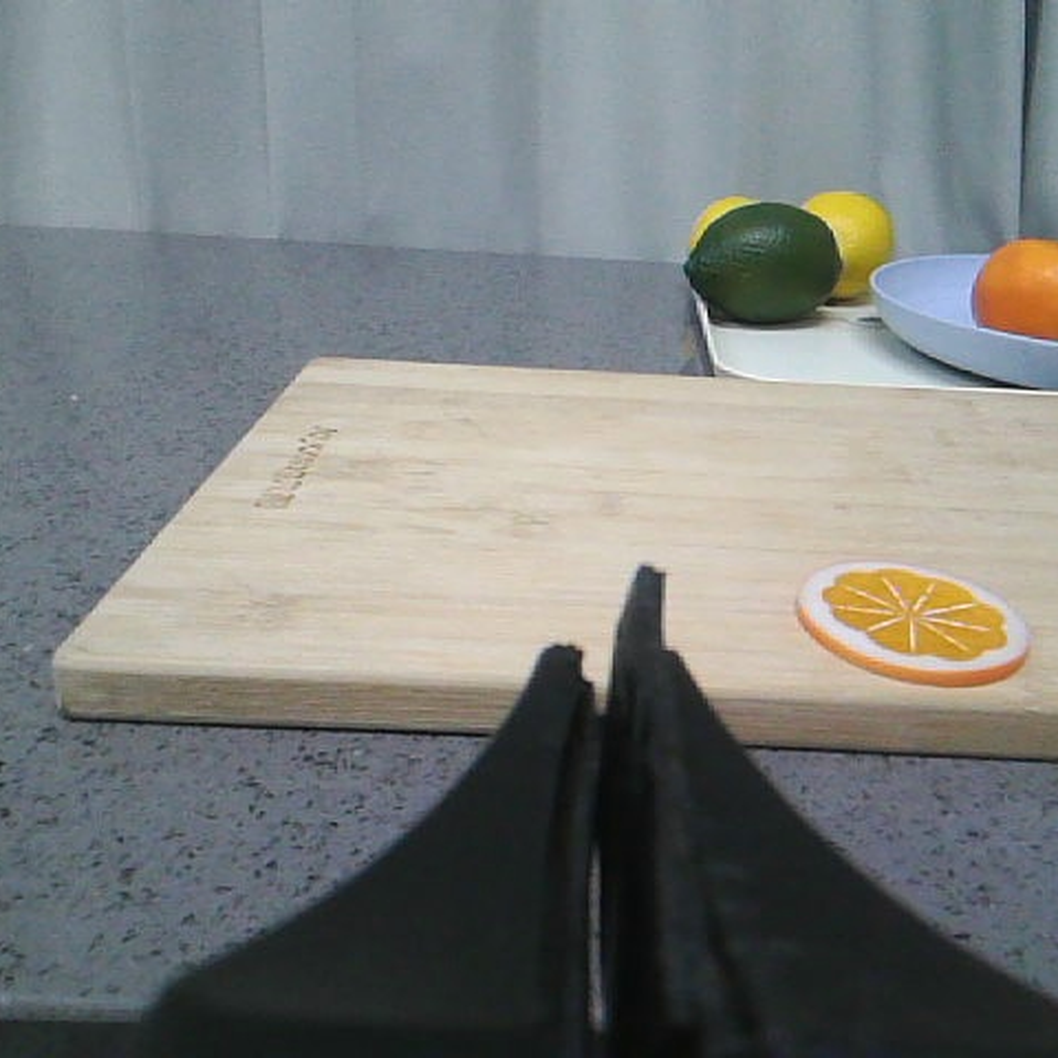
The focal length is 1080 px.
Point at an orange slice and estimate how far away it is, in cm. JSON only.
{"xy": [911, 622], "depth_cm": 28.2}
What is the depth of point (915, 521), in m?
0.349
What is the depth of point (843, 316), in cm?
65.6
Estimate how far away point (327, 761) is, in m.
0.248
